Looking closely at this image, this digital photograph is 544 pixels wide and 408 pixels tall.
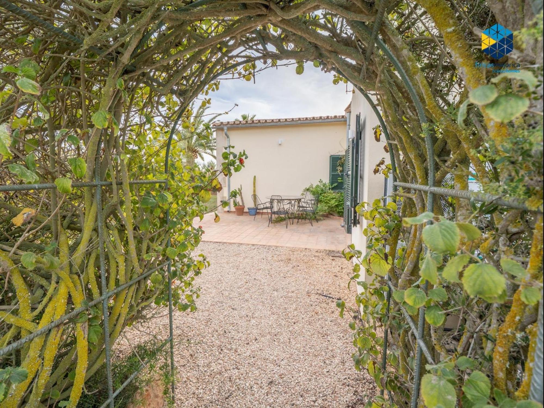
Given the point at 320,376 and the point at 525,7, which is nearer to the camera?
the point at 525,7

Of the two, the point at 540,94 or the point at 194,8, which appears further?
the point at 194,8

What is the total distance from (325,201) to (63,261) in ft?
24.1

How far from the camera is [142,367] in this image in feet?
5.02

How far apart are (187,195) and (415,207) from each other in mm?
1351

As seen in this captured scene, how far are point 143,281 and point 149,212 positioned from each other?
40 centimetres

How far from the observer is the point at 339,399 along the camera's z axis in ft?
5.62

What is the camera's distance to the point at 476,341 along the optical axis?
0.69 m

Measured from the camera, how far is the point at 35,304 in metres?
1.11

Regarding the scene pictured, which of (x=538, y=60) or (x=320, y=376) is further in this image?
(x=320, y=376)

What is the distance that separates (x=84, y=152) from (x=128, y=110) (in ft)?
1.19

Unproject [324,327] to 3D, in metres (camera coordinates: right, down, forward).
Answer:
(0.51, 1.19, 2.50)

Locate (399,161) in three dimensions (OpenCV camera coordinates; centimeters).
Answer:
(59, -20, 121)

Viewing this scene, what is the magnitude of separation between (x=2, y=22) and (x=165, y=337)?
2334 millimetres

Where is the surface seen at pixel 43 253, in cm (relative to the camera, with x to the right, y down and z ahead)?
(-103, 22, 117)

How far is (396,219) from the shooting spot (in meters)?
1.26

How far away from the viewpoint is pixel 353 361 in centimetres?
205

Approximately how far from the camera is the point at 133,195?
1.45 metres

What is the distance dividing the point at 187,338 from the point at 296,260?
7.46 feet

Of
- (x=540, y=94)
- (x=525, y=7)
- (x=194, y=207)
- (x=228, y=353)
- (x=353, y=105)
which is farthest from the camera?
(x=353, y=105)

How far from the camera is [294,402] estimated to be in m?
1.71

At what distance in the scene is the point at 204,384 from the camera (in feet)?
6.09

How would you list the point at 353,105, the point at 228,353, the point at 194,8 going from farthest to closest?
the point at 353,105, the point at 228,353, the point at 194,8
